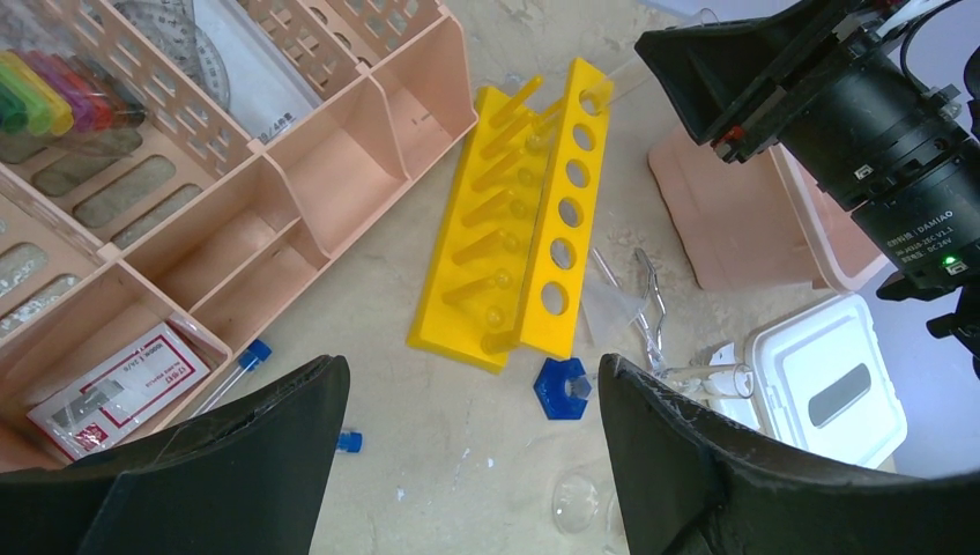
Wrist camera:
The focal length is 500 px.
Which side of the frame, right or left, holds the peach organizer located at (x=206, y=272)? left
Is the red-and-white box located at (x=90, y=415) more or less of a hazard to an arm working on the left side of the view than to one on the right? more
